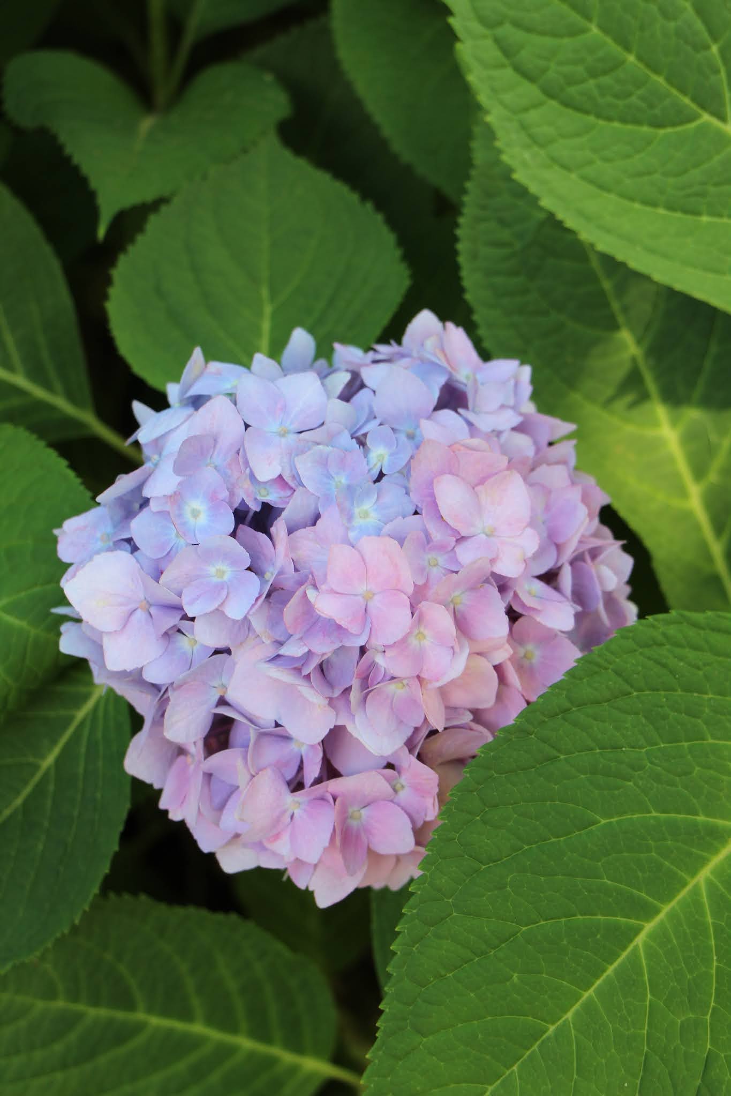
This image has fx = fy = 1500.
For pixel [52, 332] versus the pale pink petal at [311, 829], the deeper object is pixel [52, 332].
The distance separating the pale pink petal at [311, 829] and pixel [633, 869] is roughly 8.7 cm.
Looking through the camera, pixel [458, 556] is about 39.8 cm away.
